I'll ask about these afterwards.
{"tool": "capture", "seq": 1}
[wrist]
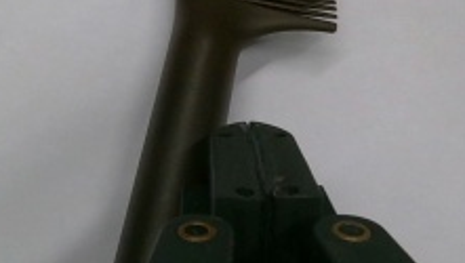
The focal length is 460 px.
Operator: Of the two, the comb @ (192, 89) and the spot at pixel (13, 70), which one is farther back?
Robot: spot at pixel (13, 70)
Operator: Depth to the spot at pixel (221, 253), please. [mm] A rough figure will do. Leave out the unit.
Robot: 64
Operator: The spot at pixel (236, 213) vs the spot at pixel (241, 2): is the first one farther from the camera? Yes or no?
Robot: No
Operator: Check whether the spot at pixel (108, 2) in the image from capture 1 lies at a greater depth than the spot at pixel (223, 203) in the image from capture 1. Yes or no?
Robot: Yes
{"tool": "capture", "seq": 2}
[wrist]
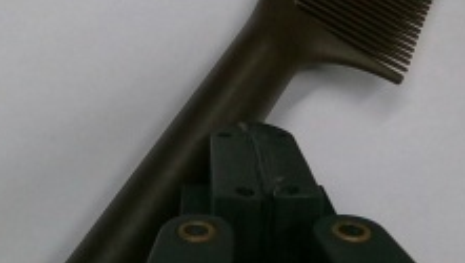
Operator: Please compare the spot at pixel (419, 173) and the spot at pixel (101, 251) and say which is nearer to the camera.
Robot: spot at pixel (101, 251)
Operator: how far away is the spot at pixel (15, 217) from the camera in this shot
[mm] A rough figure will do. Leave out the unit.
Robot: 107
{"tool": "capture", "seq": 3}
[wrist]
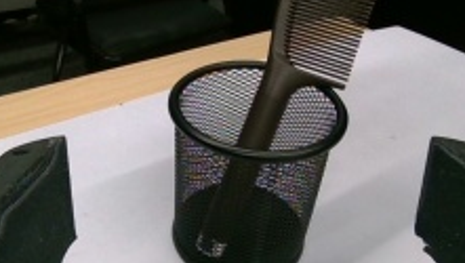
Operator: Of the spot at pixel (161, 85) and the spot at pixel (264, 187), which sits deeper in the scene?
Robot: spot at pixel (161, 85)
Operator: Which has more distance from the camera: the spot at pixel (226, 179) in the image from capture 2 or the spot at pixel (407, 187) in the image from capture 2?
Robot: spot at pixel (407, 187) in the image from capture 2
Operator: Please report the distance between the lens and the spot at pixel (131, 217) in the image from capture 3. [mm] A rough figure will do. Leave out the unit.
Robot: 293
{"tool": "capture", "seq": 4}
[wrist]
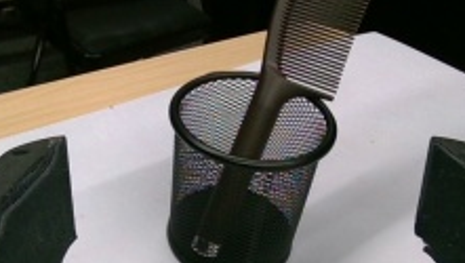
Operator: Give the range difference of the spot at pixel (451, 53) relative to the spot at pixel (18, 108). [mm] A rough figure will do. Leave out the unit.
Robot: 636
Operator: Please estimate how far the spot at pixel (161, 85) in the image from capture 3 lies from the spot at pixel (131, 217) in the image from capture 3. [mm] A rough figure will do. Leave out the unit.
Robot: 209
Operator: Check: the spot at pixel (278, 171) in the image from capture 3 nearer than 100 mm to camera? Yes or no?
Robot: No
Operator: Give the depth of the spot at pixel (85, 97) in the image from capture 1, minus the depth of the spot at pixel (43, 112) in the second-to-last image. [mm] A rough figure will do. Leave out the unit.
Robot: -293
